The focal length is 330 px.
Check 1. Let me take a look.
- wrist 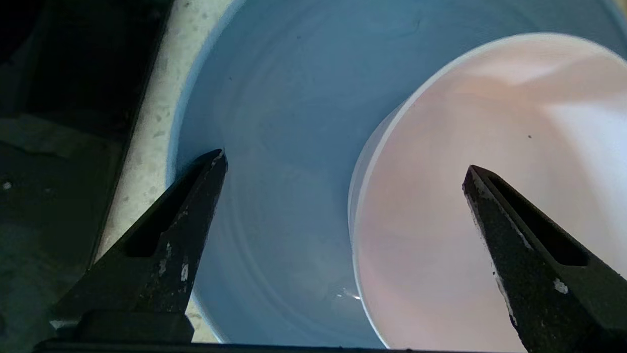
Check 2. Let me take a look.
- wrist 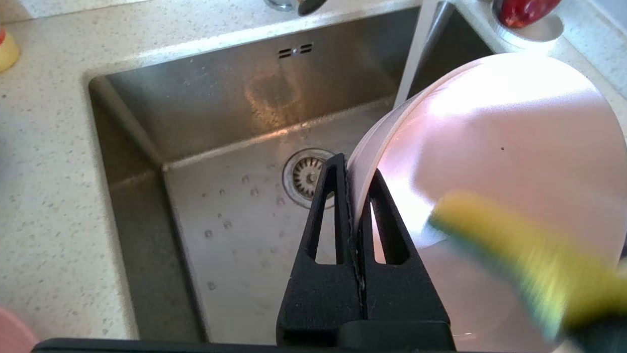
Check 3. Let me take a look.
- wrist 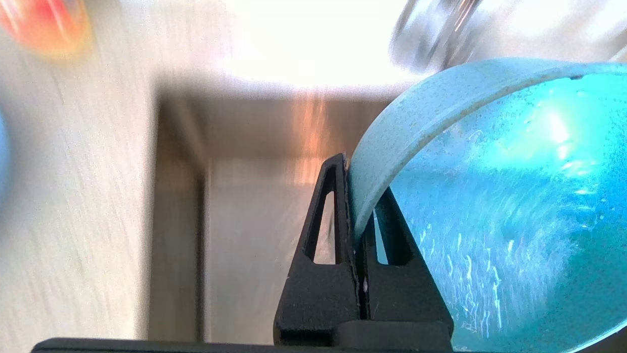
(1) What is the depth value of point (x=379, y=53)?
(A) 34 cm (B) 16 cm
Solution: A
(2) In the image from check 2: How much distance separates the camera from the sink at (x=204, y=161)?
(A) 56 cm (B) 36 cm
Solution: A
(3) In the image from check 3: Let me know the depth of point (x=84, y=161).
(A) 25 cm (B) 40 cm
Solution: A
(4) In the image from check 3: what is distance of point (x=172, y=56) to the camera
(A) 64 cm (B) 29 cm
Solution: B
